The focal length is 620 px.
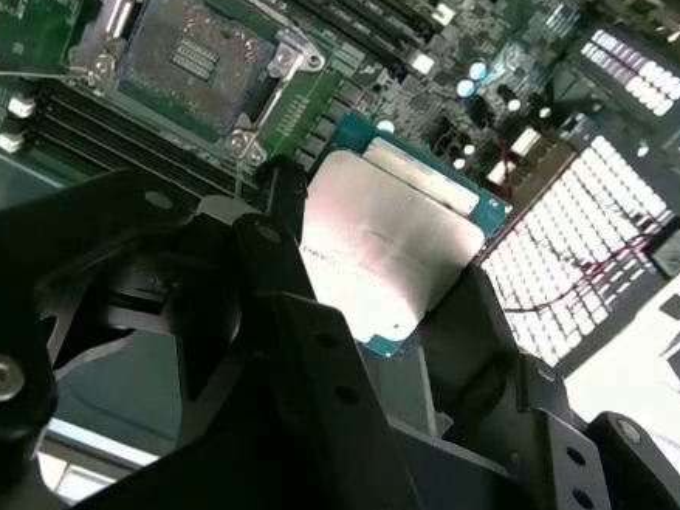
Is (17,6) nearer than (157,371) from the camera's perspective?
No

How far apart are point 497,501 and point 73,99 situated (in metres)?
0.28

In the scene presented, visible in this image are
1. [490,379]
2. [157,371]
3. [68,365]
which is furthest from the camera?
[157,371]

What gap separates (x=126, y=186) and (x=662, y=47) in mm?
200

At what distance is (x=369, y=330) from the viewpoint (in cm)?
16.2

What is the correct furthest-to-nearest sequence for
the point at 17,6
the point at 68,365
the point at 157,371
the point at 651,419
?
the point at 651,419, the point at 17,6, the point at 157,371, the point at 68,365

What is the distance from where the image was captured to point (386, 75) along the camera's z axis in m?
0.29

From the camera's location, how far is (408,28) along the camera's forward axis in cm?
27.8

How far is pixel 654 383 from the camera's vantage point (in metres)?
0.43

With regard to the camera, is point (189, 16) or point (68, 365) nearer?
point (68, 365)

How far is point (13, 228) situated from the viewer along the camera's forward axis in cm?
8.5

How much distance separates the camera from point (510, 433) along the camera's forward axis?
105mm

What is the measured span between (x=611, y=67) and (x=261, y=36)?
0.15 m

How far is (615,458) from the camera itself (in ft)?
0.35

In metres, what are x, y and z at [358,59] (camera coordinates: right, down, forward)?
(0.009, -0.090, 0.288)

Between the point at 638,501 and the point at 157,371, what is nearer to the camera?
the point at 638,501

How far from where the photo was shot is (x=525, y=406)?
0.11 metres

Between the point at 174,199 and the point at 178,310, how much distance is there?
2.0cm

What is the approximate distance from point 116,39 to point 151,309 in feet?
0.70

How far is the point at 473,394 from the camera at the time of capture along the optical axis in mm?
128

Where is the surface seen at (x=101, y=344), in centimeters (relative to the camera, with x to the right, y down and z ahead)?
(-3.9, 1.5, 10.0)

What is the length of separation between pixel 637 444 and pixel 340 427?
0.07 metres

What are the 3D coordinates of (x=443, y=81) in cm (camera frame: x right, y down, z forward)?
(4.9, -8.1, 29.3)
